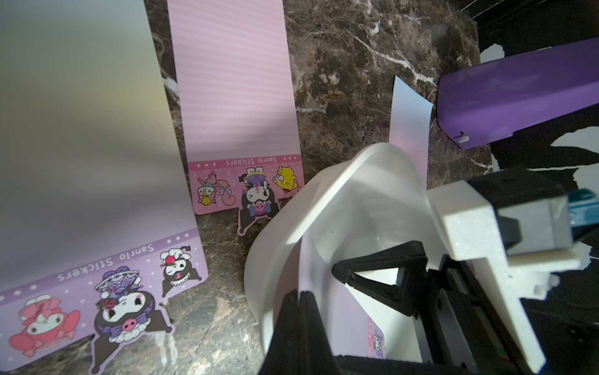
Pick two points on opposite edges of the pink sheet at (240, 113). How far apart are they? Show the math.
Real size ~ 9.4 cm
Edge pixels: (182, 121), (295, 107)
Size in the image = sqrt((295 - 182)**2 + (121 - 107)**2) = 114 px
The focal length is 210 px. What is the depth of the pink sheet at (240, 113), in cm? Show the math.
Distance from the camera = focal length * real size / size in the image = 210 * 9.4 / 114 = 17.3 cm
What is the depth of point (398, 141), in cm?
27.6
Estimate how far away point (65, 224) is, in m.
0.111
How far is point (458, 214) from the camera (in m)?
0.094
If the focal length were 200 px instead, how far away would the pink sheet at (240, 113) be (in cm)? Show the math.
Distance from the camera = focal length * real size / size in the image = 200 * 9.4 / 114 = 16.5 cm
